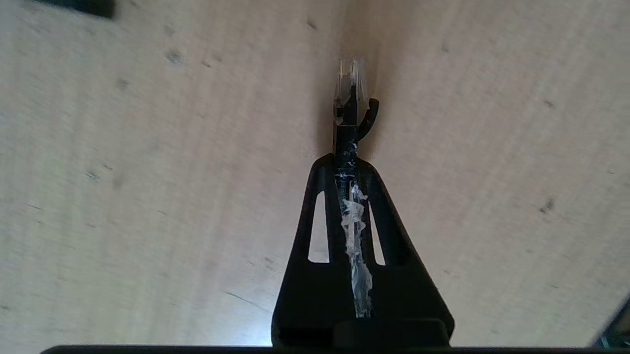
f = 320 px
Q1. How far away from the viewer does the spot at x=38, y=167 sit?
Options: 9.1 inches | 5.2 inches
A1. 5.2 inches

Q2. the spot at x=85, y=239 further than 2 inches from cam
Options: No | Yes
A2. Yes

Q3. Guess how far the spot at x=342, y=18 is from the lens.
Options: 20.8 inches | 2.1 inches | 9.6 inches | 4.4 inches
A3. 4.4 inches

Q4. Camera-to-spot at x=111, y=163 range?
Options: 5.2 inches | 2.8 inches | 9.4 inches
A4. 5.2 inches

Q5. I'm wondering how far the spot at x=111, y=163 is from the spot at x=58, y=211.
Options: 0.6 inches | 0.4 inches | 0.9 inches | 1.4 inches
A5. 1.4 inches

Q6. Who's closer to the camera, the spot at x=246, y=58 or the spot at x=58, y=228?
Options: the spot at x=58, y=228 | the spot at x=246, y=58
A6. the spot at x=246, y=58

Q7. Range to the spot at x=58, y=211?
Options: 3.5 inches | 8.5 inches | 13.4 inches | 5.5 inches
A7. 5.5 inches

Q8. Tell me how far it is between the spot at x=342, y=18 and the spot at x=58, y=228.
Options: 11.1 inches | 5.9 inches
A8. 5.9 inches

